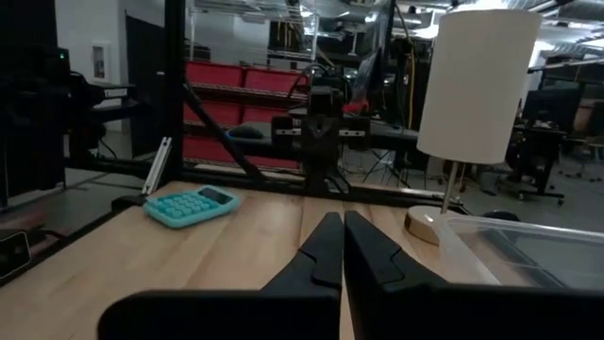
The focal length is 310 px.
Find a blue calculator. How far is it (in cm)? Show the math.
Location: (189, 204)
Edges: (149, 215), (239, 197)
Size in pixels = sqrt((239 - 149)**2 + (215 - 197)**2) = 92 px
True size ~ 16.8 cm
Distance from the camera = focal length * true size / size in pixels = 310 * 16.8 / 92 = 56.6 cm
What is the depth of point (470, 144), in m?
0.529
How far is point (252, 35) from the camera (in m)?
4.432
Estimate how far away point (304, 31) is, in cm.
463.5
